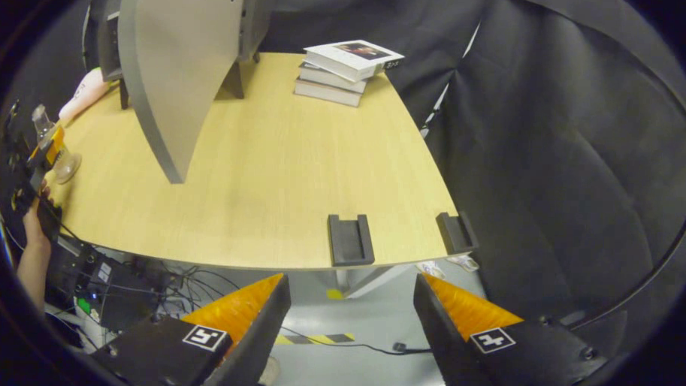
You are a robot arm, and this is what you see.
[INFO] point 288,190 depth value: 34.1 cm
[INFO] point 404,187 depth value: 38.6 cm
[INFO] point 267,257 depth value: 27.8 cm
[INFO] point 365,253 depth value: 29.3 cm
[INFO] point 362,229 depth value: 31.2 cm
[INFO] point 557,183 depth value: 51.1 cm
